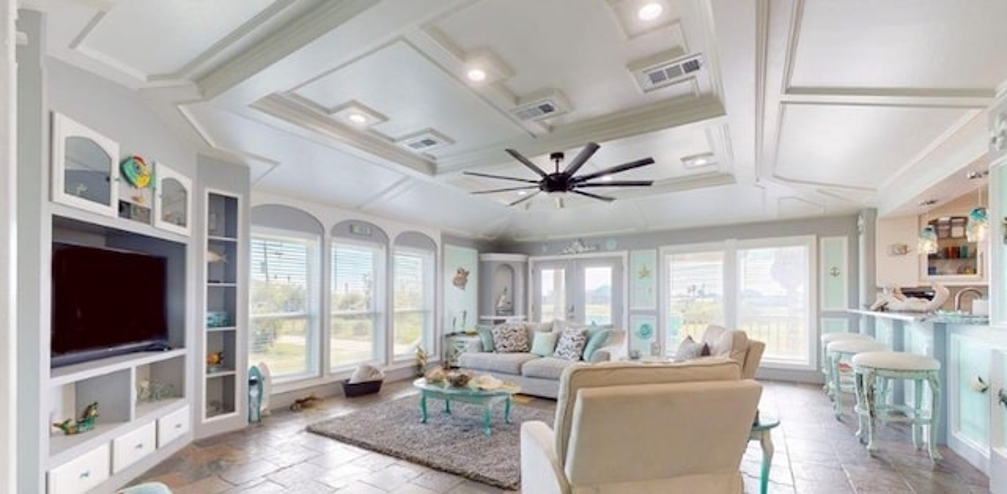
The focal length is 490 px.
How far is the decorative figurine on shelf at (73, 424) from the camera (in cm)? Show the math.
Endpoints: (52, 427), (98, 403)
Physical span ≈ 32.4 cm
Apparent span = √((98 − 52)² + (427 − 403)²) = 52 px
Distance from the camera = focal length × physical span ÷ apparent span = 490 × 32.4 ÷ 52 = 305.3 cm
